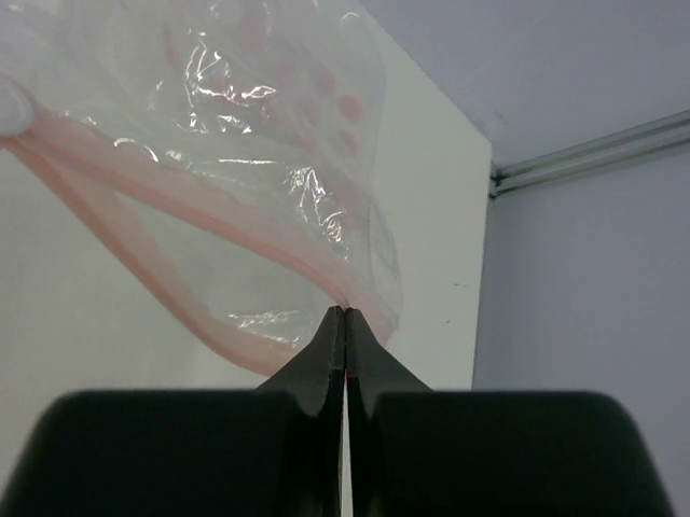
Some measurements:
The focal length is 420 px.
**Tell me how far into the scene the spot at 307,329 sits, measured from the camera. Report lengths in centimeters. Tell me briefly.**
The distance between the lens and the spot at 307,329 is 30.4 cm.

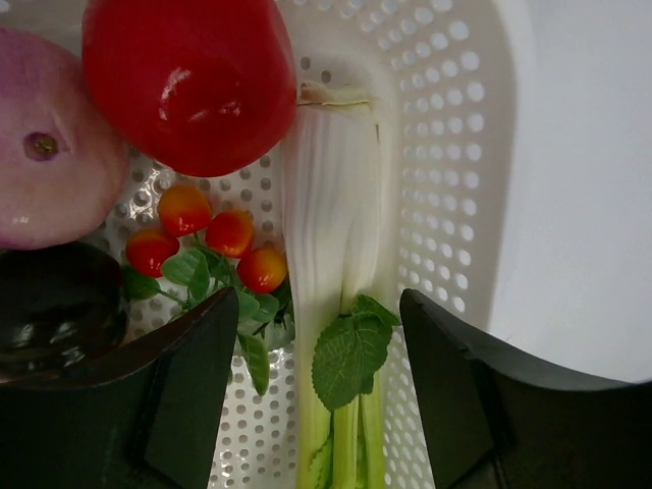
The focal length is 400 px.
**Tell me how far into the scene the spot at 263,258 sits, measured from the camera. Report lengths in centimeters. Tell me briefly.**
The distance between the lens and the spot at 263,258 is 20.4 cm.

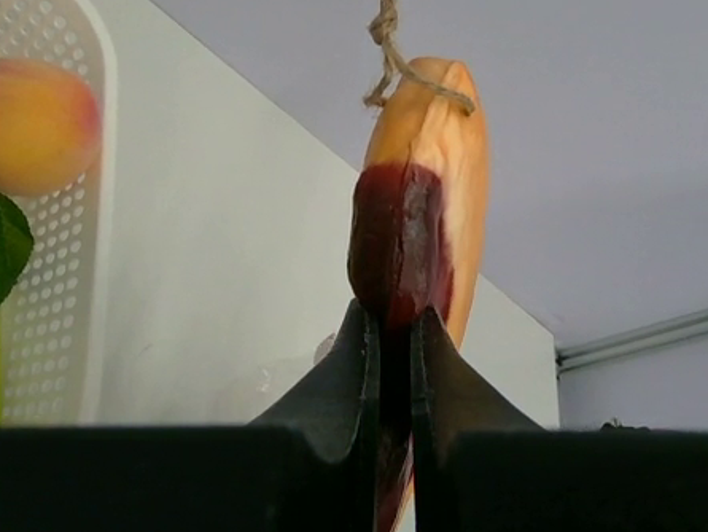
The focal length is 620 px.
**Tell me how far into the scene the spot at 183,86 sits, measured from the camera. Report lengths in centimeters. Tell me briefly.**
The distance between the lens and the spot at 183,86 is 57.6 cm.

